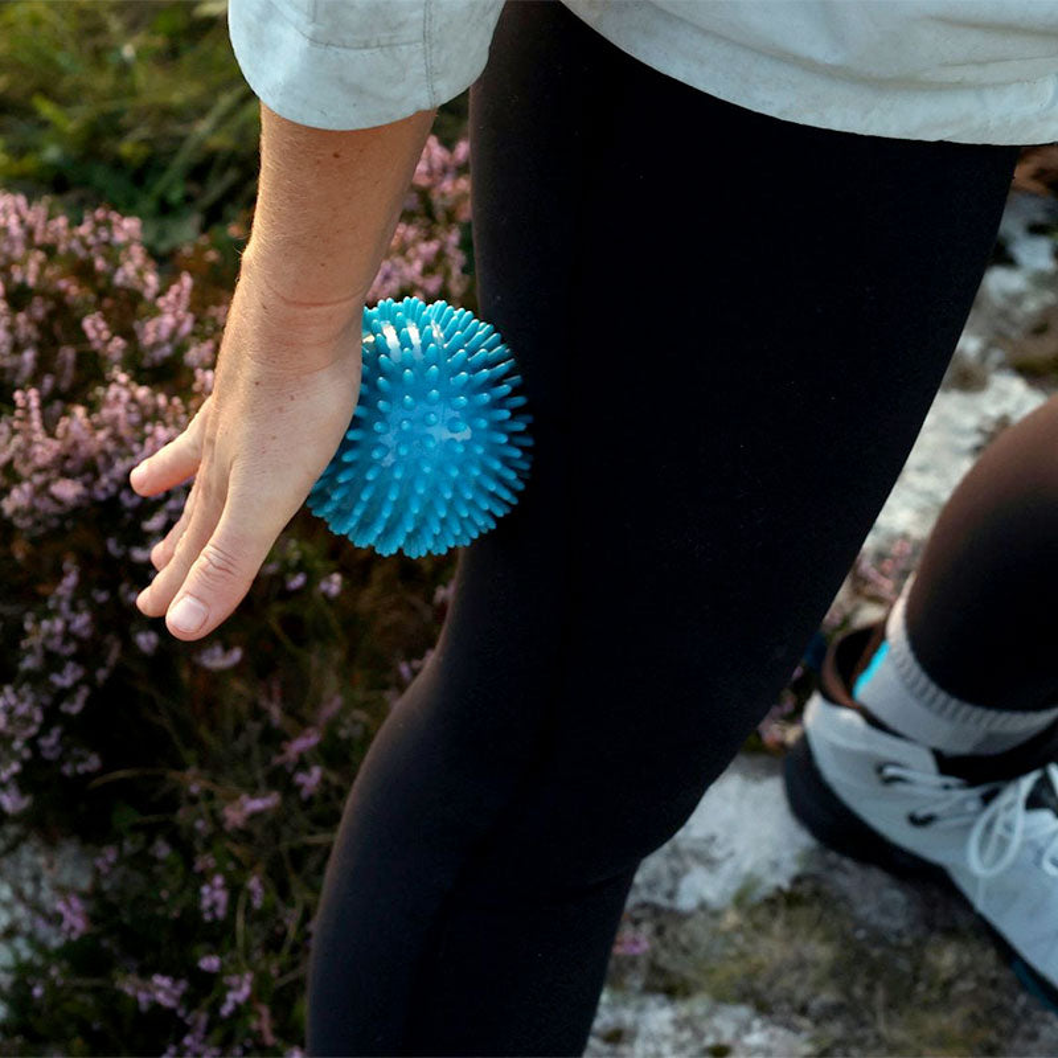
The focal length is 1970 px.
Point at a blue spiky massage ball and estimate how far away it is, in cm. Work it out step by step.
Position in the image: (427, 433)
Endpoints: (398, 549), (456, 308)
Span in pixels = √((456 - 398)² + (549 - 308)²) = 248 px
True span ≈ 9.6 cm
Distance from the camera = focal length · true span / span in pixels = 1970 · 9.6 / 248 = 76.3 cm
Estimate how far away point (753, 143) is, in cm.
67.9
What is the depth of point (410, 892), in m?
0.831
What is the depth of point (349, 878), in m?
0.862
